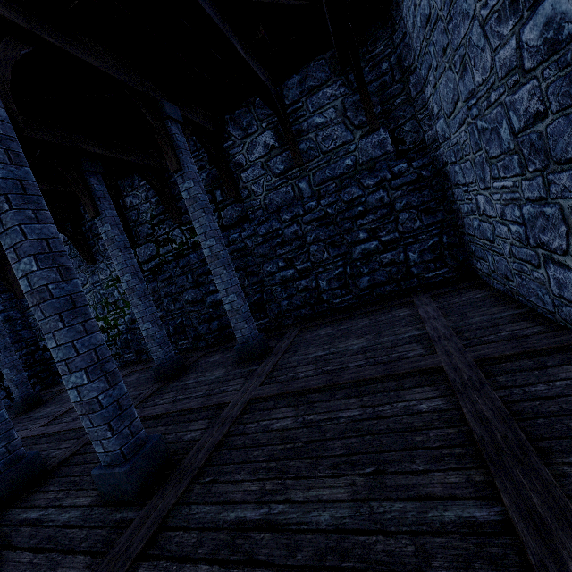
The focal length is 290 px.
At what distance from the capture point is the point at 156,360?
6.98 m

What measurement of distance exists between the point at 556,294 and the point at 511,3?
2.90m

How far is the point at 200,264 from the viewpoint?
28.3 ft

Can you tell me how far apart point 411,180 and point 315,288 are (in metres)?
3.33

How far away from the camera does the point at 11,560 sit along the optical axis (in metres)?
2.74

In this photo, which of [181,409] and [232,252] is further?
[232,252]

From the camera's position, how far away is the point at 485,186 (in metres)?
4.25

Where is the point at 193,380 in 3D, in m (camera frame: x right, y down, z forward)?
(-1.99, 2.03, 6.16)

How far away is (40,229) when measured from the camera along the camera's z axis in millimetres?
2891

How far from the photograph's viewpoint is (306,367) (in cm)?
472

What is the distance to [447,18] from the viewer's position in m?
3.78

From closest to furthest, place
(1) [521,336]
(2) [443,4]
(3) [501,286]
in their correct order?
(1) [521,336]
(2) [443,4]
(3) [501,286]

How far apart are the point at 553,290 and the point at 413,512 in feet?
9.89

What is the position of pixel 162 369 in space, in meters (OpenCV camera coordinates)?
(-2.98, 2.01, 6.89)

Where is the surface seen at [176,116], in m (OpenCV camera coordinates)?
(-2.20, -3.40, 5.74)

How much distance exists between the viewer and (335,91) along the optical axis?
679cm

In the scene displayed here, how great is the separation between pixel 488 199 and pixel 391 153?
10.0 feet

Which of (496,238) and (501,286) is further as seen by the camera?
(501,286)

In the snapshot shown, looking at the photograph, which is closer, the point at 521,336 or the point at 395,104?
the point at 521,336

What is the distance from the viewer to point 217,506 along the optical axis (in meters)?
2.50

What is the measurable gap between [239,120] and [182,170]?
296 centimetres

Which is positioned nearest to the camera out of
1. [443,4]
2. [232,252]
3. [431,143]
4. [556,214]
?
[556,214]

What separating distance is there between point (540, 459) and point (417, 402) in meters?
1.08
